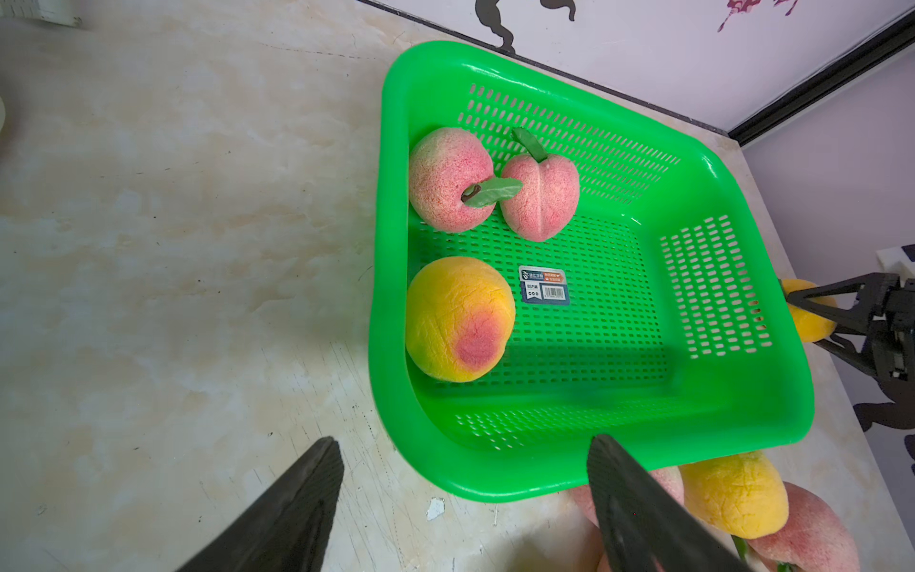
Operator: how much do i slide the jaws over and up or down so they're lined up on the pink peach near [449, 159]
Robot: 0.3 inches to the left and 2.2 inches up in the gripper frame.
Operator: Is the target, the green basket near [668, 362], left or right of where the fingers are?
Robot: It's right for the green basket.
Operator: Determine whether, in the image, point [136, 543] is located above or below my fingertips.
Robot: Point [136, 543] appears below the fingertips in the image.
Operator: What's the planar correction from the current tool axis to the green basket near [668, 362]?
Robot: To line the gripper up with the green basket near [668, 362] in its own frame, it should move 8.9 inches to the right and 5.7 inches down.
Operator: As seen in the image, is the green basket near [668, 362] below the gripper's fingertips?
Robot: No.
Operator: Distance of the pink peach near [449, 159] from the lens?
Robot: Roughly 8.6 inches from the viewpoint.
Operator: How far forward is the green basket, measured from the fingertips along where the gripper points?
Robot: Approximately 8.1 inches.
